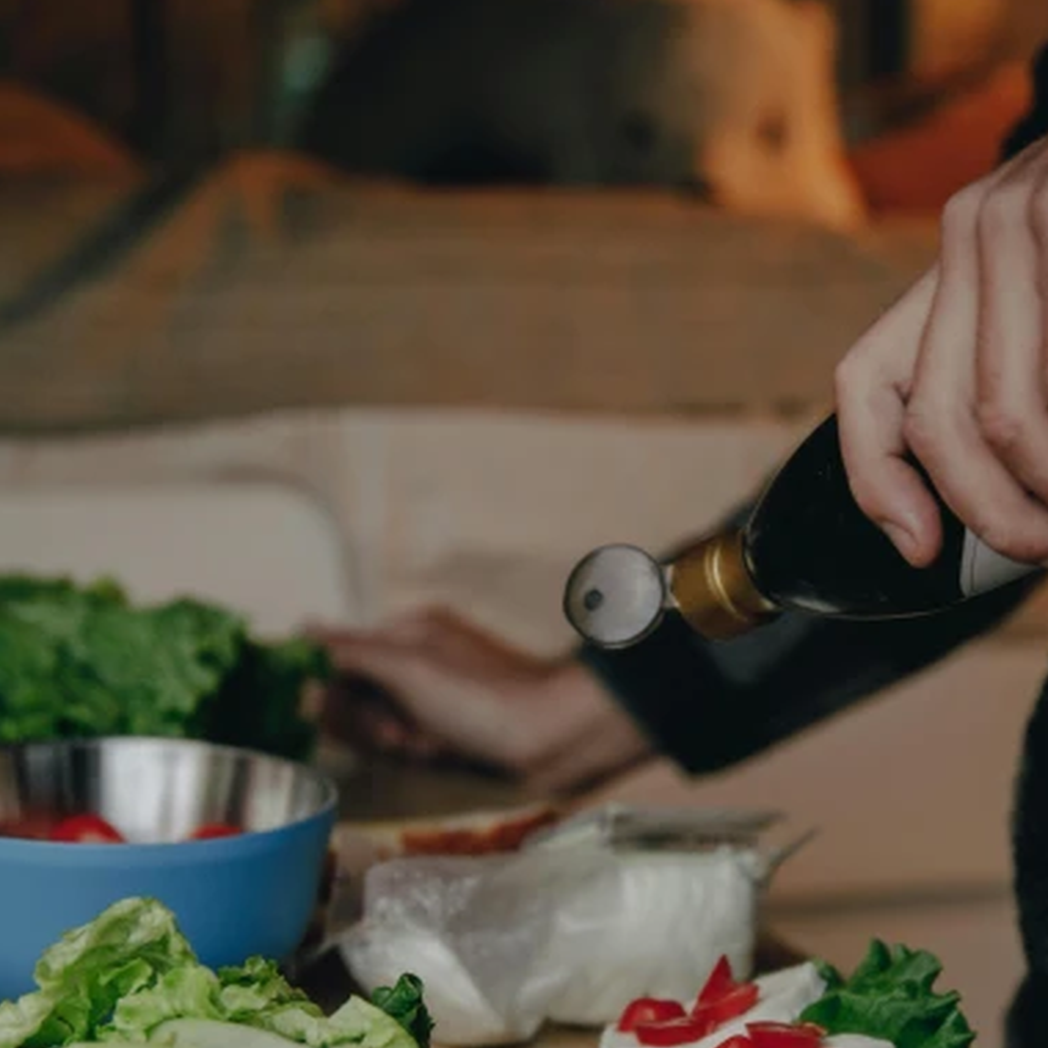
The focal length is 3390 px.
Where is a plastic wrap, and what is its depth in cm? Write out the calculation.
Position in the image: (563, 919)
Edges: (348, 963), (784, 853)
Size in the image = sqrt((784 - 348)^2 + (963 - 853)^2) = 450 px
Actual size ≈ 16.3 cm
Distance from the camera = focal length * actual size / size in the image = 3390 * 16.3 / 450 = 122.8 cm
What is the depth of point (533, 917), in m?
1.224
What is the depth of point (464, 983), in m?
1.191
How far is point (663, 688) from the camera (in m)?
1.446
